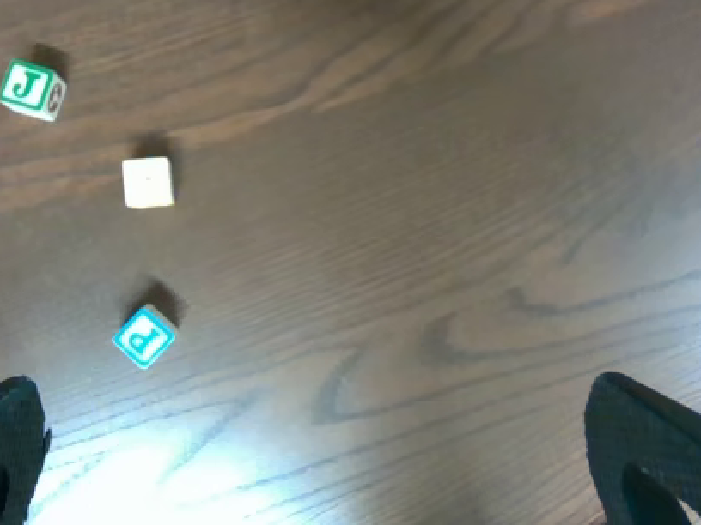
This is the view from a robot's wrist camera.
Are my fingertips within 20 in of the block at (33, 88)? yes
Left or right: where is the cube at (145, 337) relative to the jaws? left
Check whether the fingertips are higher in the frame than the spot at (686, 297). no
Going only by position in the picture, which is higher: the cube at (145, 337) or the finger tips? the cube at (145, 337)
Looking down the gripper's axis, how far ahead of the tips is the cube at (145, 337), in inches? about 9.0 in
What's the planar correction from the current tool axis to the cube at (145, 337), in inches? 4.2 in to the left, 6.2 in down
